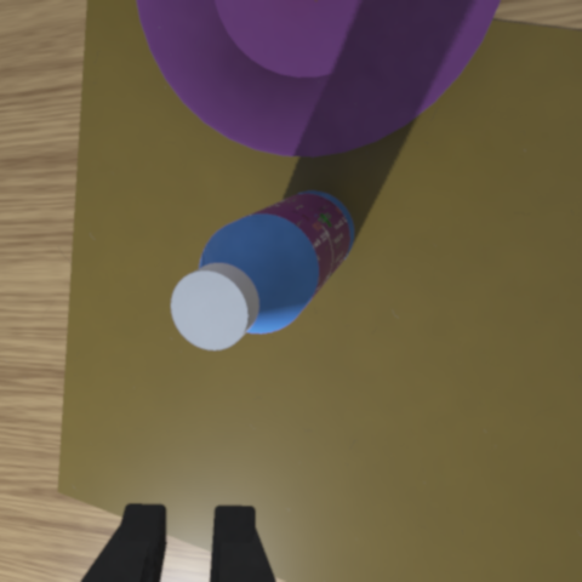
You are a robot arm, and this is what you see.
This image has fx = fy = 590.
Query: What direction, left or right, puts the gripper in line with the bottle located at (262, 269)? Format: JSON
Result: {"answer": "right"}
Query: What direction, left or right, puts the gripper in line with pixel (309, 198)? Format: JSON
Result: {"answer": "right"}
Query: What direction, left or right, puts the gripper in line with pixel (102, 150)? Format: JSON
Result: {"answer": "left"}
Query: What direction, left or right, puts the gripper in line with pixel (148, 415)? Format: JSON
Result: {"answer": "left"}
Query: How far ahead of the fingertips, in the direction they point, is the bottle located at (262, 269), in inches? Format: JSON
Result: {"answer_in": 4.9}
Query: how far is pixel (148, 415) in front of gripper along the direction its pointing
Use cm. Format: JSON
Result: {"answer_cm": 29.1}
